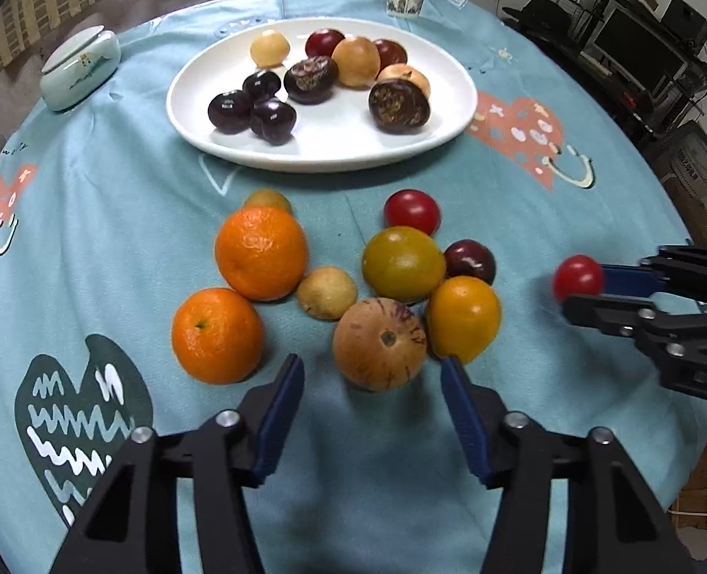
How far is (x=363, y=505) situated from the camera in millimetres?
118

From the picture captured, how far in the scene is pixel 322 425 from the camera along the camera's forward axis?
0.436 ft

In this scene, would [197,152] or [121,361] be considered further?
[197,152]

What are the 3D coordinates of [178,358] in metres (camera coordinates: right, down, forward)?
(-0.078, 0.032, 0.118)

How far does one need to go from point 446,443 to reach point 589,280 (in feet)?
0.372

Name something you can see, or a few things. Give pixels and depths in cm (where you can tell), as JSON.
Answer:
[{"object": "speckled tan fruit", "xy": [379, 350], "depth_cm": 12.1}, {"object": "light-blue printed cloth", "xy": [120, 243], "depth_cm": 15.8}, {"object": "lidded pale-green ceramic jar", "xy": [78, 71]}, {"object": "yellow-green tomato", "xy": [402, 262], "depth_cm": 13.7}, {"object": "dark plum", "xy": [470, 260], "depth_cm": 15.3}, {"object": "white oval plate", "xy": [321, 153]}]

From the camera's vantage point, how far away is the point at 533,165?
21.8cm

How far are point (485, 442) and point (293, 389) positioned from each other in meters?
0.068

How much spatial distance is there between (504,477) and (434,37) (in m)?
0.460

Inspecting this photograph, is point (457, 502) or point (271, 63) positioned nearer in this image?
point (457, 502)

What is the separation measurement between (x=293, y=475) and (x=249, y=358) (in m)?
0.059

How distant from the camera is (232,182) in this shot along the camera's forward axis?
18.0 cm

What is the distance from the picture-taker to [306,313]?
0.509ft

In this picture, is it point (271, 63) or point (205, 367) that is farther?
point (271, 63)

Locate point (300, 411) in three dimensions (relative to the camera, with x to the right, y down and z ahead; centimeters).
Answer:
(-2.5, 5.8, 13.5)

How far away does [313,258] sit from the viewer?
169 millimetres

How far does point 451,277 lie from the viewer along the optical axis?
0.517 feet

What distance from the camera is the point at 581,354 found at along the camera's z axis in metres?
0.157
